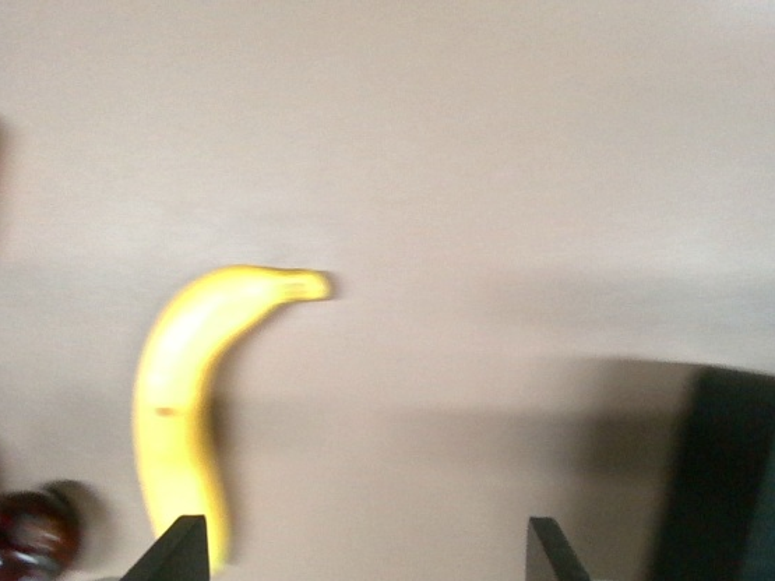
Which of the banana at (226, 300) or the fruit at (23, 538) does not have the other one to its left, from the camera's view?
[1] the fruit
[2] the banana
[1] the fruit
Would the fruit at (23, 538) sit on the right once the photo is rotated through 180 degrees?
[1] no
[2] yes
[2] yes
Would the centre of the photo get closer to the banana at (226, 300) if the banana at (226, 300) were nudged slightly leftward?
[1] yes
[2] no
[2] no
